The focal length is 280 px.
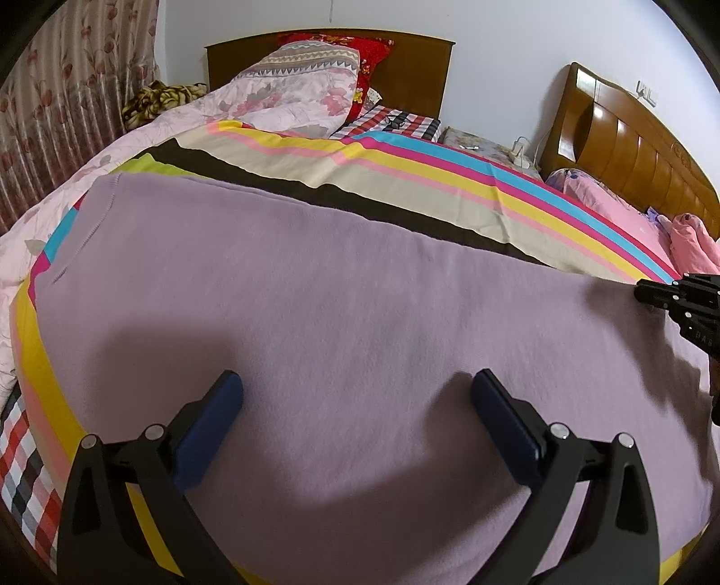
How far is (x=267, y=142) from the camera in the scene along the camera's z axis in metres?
0.32

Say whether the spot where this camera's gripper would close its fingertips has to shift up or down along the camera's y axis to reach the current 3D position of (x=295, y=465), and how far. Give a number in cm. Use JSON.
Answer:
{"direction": "down", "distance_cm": 2.9}

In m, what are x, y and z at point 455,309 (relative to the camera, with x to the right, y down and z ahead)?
(0.050, 0.007, 0.140)

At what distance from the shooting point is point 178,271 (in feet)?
0.46

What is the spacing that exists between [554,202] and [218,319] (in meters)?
0.44

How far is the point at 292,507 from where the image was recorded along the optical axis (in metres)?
0.08

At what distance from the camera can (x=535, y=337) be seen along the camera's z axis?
0.431 ft

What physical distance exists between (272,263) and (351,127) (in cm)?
100.3

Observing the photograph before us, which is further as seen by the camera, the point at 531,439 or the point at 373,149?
the point at 373,149

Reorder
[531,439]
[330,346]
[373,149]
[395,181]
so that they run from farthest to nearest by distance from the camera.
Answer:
[373,149], [395,181], [330,346], [531,439]

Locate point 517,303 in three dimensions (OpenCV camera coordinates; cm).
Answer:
(9.3, 0.4, 14.6)

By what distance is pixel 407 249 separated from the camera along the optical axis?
0.17 meters

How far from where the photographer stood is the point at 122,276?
0.13m

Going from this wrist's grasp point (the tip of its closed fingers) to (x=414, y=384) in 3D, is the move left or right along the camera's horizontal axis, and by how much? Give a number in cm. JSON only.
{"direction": "right", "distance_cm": 2.4}

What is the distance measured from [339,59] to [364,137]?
849 millimetres

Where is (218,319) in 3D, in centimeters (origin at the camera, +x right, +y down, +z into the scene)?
(-7.1, 1.1, 12.7)

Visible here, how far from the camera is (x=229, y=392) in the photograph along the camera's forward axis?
0.09 metres

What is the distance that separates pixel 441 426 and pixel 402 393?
0.071 feet

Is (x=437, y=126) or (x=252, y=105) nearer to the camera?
(x=252, y=105)

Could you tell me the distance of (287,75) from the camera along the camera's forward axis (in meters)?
0.85

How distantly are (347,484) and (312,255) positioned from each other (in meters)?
0.12

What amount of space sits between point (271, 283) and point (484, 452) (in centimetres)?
13.1

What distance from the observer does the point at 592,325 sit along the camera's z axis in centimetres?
14.0

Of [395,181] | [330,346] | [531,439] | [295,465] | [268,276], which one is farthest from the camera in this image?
[395,181]

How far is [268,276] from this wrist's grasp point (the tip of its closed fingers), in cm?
6.9

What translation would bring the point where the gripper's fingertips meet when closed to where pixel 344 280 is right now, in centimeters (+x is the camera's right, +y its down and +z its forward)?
(-0.8, -4.4, 1.9)

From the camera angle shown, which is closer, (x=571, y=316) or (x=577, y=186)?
(x=571, y=316)
